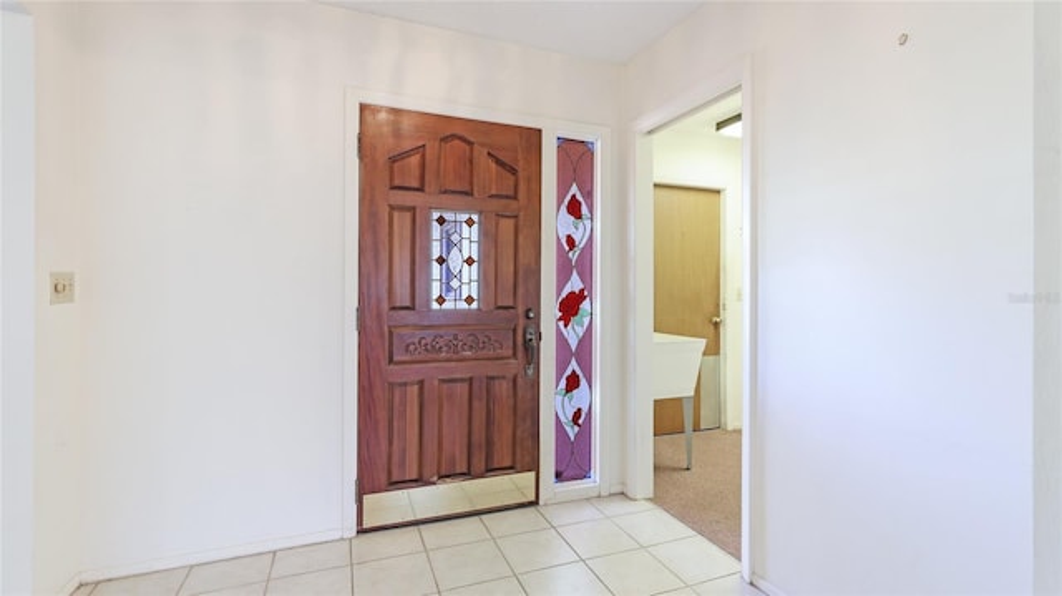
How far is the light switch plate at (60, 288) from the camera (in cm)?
181.4
